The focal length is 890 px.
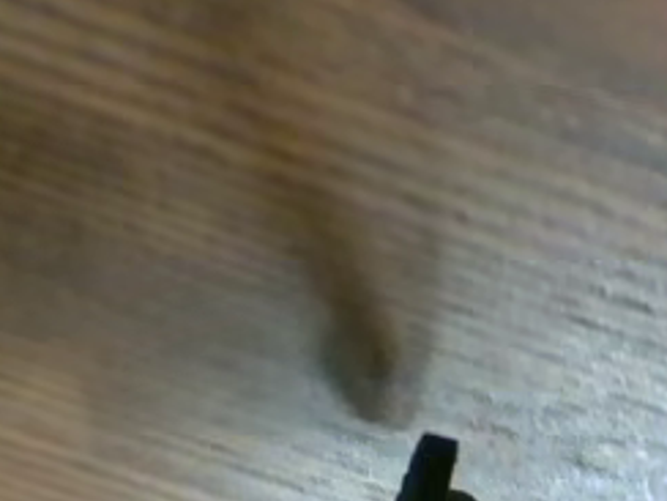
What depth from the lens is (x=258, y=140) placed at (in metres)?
0.091

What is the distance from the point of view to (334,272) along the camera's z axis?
99 mm

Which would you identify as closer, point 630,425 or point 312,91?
point 312,91

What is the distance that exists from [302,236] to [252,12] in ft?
0.081

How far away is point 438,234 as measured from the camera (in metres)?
0.099

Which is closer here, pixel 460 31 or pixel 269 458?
pixel 460 31

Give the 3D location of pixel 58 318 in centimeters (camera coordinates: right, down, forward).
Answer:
(-3.1, 0.8, 9.8)

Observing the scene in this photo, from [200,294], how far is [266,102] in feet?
0.076

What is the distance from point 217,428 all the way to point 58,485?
23 mm

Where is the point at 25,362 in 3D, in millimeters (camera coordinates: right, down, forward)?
(-36, 13, 100)

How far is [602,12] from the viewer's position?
0.089 meters

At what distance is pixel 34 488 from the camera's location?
0.360 ft

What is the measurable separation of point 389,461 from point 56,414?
0.134ft

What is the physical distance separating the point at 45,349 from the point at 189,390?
0.018m

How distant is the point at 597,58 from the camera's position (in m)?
0.092

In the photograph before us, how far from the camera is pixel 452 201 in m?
0.097

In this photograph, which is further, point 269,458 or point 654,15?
point 269,458

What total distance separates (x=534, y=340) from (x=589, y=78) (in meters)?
0.030

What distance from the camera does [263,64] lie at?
87 millimetres

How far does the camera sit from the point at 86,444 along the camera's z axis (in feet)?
0.352

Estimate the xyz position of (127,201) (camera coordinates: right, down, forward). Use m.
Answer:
(-0.022, -0.005, 0.092)
